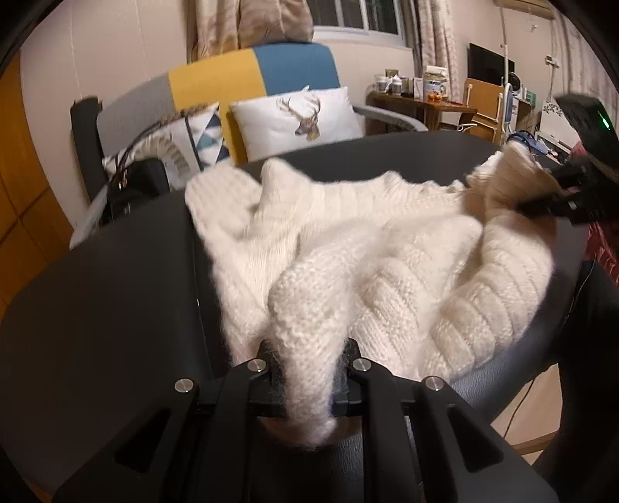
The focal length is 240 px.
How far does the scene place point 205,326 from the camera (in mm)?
215

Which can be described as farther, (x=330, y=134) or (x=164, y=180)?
(x=330, y=134)

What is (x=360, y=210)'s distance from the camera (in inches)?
10.24

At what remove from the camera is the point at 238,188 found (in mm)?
351

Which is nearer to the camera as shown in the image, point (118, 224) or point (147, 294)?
point (147, 294)

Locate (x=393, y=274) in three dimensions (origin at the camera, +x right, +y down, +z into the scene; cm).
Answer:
(4.8, 0.8, 12.3)

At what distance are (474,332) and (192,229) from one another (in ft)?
1.198

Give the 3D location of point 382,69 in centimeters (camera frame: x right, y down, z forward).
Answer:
(52.3, -129.5, 117.6)

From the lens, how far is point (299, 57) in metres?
0.797

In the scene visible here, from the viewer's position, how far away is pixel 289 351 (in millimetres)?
82

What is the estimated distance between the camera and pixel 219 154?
77.4 cm

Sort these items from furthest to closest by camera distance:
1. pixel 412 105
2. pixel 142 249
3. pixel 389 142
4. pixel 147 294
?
1. pixel 412 105
2. pixel 389 142
3. pixel 142 249
4. pixel 147 294

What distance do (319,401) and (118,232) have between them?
1.633 ft

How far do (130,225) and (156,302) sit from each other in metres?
0.253

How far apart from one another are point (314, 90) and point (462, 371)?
3.583 feet

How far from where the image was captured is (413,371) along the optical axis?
0.103 meters

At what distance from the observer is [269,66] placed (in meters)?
0.770

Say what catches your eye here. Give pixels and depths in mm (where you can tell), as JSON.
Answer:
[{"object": "deer cushion", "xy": [298, 116], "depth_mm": 802}, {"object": "black bag", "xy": [135, 182], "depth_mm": 611}, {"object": "cream knitted sweater", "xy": [387, 252]}, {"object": "cluttered wooden side table", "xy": [422, 105], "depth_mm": 954}, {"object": "round black table", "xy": [116, 290], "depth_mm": 259}]
